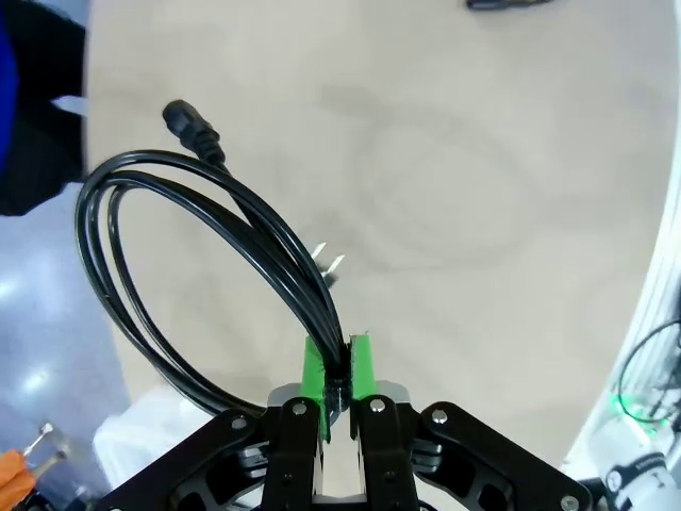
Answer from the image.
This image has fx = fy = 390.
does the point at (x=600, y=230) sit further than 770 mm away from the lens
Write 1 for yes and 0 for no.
0
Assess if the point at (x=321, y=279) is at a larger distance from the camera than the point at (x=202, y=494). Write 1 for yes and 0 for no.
1
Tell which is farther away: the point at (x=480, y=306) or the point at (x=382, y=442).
My answer is the point at (x=480, y=306).
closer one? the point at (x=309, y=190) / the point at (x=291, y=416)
The point at (x=291, y=416) is closest.
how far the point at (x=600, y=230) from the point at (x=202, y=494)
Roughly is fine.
Straight line: 379 mm.
